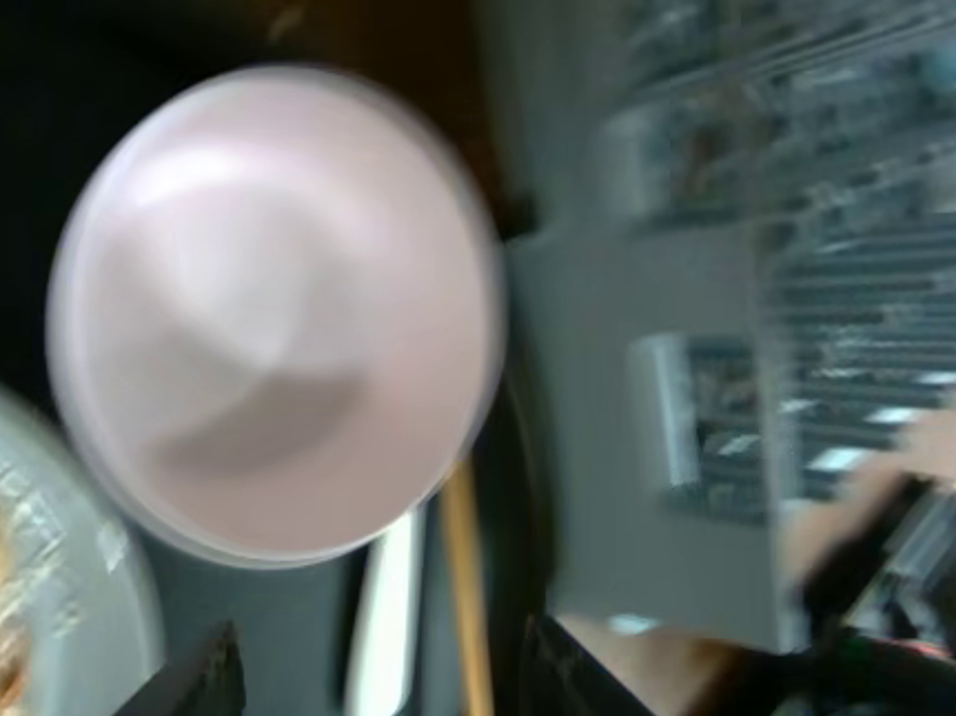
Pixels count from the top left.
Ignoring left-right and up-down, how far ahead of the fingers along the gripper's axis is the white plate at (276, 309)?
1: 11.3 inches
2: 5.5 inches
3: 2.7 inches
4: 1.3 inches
2
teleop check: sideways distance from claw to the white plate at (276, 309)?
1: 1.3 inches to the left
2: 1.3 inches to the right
1
